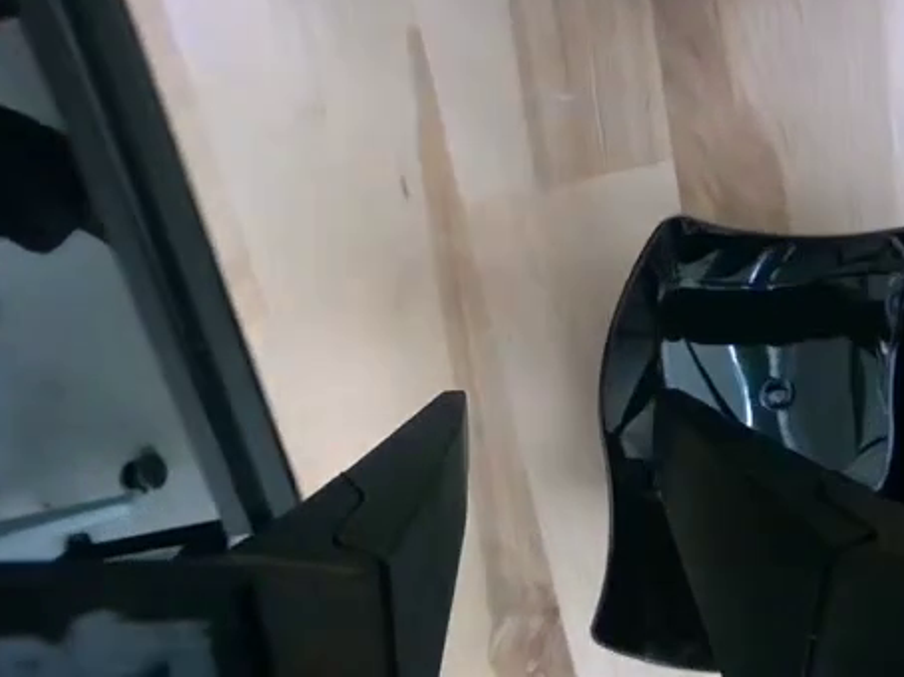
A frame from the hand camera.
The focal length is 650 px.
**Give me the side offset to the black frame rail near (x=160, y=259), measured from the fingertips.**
0.082 m to the left

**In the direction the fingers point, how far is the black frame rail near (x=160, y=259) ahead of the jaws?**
0.031 m

